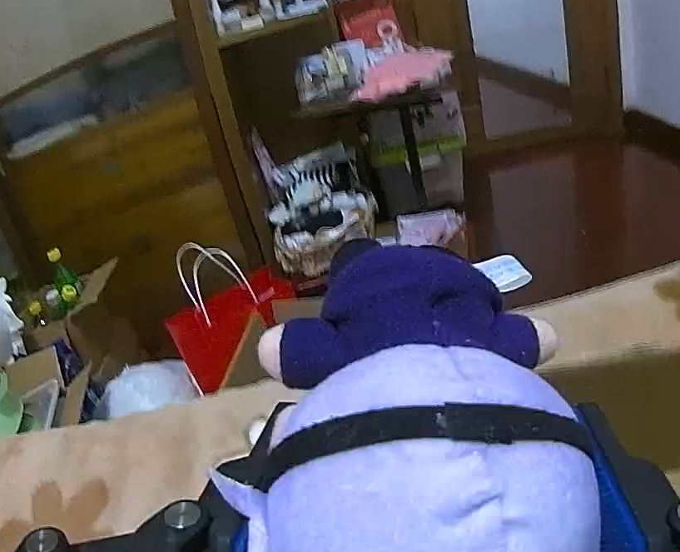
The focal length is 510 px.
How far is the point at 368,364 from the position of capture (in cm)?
9.2

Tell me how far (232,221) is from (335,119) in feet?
1.374

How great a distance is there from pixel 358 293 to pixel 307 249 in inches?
43.61

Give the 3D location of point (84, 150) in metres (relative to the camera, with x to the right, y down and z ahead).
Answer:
(-0.716, -0.336, 1.263)

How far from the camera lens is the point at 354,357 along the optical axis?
10.3cm

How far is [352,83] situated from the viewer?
1.167 metres

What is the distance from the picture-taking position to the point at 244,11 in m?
1.165

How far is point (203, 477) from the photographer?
0.372 meters

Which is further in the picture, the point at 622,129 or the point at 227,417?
the point at 622,129

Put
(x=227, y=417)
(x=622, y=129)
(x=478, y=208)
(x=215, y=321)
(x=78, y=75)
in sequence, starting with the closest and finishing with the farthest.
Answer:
(x=227, y=417) < (x=215, y=321) < (x=78, y=75) < (x=478, y=208) < (x=622, y=129)

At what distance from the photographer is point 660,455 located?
241 mm

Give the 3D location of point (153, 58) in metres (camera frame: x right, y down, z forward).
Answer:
(-0.500, -0.546, 1.181)

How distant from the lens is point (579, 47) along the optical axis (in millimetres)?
1741

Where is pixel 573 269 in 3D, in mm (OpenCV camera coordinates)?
(602, -18, 1234)

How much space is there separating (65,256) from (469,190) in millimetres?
1360

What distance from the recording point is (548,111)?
1.931 m

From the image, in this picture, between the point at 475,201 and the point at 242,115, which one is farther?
the point at 475,201

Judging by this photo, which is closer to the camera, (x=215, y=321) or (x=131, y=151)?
(x=215, y=321)

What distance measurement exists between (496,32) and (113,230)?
1.513 m

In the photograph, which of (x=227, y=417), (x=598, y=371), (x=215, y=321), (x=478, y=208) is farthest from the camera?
(x=478, y=208)

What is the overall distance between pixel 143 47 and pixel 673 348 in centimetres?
133.1

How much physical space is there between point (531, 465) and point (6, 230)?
1.539m

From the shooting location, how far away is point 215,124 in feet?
3.883
